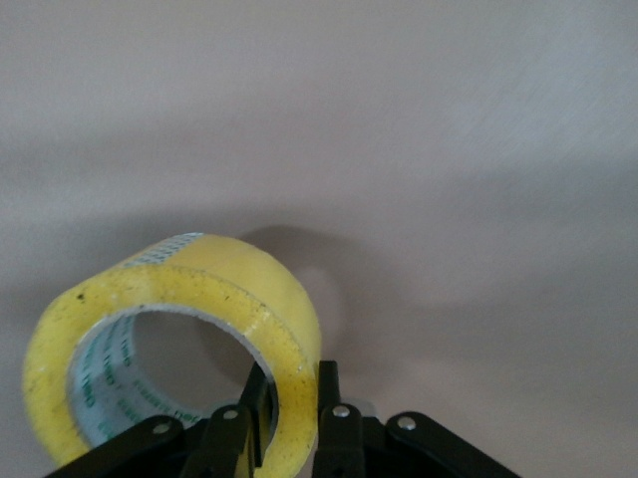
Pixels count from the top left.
Pixel (187,272) lies at roughly 0.129 m from the camera.
Measured from the camera, pixel (24,456) is 0.259 m away.
Comparing pixel (294,442) with pixel (416,364), the object at greater depth is pixel (416,364).
